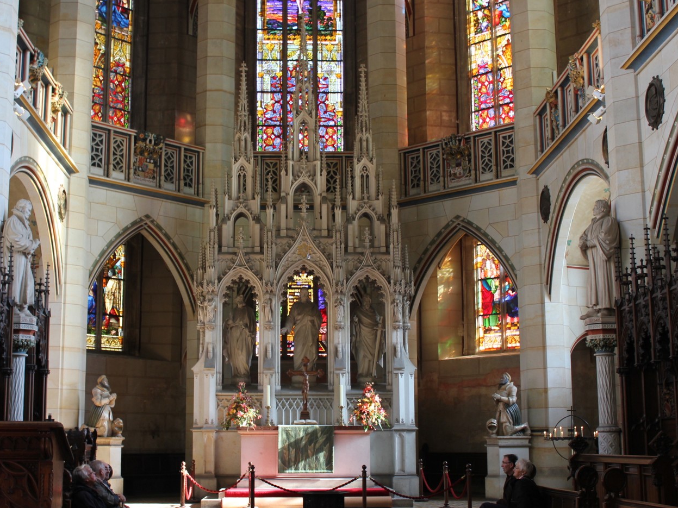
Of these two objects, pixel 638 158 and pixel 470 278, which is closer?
pixel 638 158

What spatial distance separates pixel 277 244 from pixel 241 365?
91.6 inches

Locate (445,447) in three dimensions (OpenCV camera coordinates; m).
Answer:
(2.32, 4.26, 21.80)

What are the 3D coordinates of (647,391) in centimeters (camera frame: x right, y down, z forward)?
(361, 161, 1171)

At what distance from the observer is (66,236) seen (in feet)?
58.0

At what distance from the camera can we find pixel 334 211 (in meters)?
19.1

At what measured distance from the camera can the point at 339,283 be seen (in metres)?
18.0

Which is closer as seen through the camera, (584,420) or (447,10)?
(584,420)

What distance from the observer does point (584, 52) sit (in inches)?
604

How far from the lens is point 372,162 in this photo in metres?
19.0

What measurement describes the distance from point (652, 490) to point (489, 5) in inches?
570

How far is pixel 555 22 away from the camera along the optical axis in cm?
2209

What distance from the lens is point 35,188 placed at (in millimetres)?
15775

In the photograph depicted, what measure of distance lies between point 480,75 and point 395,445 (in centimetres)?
912

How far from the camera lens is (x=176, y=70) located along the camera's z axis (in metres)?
22.9

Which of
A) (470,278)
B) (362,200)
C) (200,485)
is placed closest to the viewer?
(200,485)

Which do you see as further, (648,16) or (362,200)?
(362,200)

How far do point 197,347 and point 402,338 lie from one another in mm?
4381

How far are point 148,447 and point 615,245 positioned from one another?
12506 mm

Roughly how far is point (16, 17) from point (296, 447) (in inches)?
312

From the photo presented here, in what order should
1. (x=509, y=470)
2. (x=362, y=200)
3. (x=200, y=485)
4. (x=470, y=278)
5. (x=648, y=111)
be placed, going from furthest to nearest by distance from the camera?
1. (x=470, y=278)
2. (x=362, y=200)
3. (x=200, y=485)
4. (x=648, y=111)
5. (x=509, y=470)

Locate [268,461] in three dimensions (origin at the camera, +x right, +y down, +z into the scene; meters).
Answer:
(-1.17, 3.45, 16.43)

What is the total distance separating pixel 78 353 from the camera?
17490 millimetres
